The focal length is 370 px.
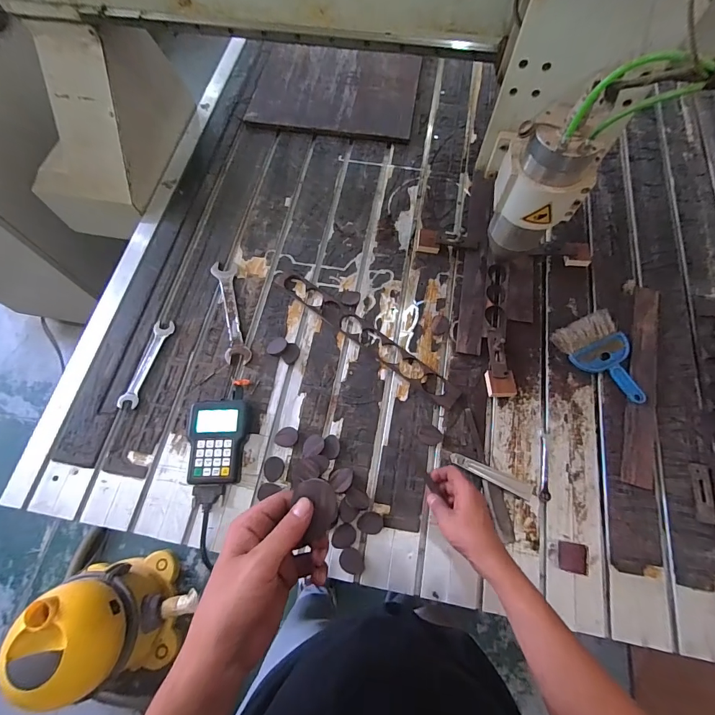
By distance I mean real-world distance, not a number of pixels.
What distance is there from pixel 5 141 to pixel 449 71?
118.6 centimetres

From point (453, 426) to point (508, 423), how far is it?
0.105 metres

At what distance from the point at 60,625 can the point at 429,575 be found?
94.0 cm

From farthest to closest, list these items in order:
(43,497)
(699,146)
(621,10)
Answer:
(699,146)
(43,497)
(621,10)

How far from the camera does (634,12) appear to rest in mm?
447

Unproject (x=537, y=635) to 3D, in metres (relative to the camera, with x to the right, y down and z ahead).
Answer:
(0.186, 0.287, 0.383)

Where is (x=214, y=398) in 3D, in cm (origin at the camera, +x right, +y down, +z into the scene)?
(-28.1, 8.0, 72.8)

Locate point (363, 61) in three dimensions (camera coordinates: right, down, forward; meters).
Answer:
(0.017, -0.863, 1.081)

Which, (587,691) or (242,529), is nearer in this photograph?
(242,529)

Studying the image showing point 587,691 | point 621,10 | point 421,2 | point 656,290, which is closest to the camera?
point 587,691

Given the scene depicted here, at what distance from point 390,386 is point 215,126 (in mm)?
870

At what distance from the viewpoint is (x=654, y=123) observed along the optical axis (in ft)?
3.207

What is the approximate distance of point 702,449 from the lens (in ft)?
2.210

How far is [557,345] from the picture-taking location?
0.745 meters

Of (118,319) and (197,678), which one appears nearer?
(197,678)

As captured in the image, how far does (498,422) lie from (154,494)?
64.4 centimetres

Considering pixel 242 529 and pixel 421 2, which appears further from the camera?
pixel 421 2

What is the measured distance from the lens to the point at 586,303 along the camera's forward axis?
2.581 feet

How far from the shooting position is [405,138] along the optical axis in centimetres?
97.9

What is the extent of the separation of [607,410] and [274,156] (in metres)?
0.968

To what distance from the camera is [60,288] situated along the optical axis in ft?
5.109

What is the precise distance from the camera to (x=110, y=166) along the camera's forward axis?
0.828 meters

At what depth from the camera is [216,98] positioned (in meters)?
1.054
